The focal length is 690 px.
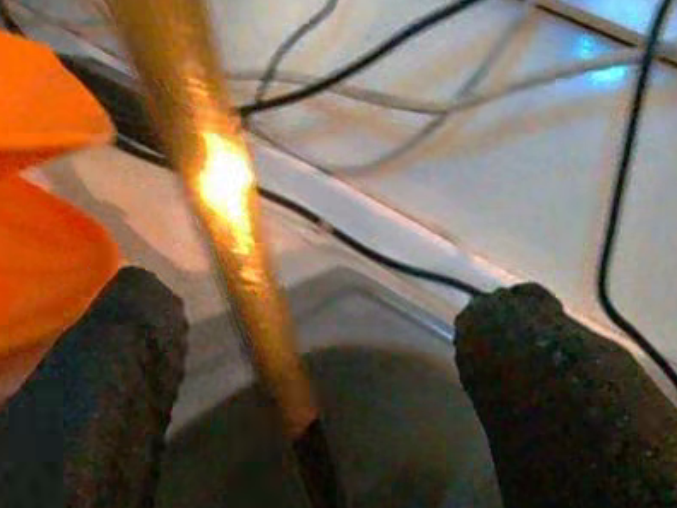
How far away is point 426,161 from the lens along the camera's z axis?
498 millimetres

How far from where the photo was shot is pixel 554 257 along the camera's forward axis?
1.568 ft

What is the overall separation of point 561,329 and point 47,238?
0.22 m

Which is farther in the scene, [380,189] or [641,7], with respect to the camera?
[380,189]

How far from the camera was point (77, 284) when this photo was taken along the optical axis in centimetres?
23.8

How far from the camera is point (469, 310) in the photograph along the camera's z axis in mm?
107

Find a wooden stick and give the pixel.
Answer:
(188, 118)

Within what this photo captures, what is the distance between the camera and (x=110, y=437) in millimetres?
65

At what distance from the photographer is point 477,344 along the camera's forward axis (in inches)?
3.90

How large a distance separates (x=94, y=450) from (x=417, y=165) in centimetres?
45.4

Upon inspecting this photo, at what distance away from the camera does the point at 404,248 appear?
1.650ft

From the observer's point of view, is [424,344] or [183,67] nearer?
[183,67]

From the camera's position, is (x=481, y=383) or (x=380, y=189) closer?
(x=481, y=383)

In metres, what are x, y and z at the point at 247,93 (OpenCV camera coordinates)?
(-0.071, -0.124, 0.527)

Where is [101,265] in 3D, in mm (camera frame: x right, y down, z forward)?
(-88, 4, 250)

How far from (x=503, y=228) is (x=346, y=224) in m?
0.11

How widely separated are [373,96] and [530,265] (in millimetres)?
160

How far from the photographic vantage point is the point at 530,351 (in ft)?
0.28
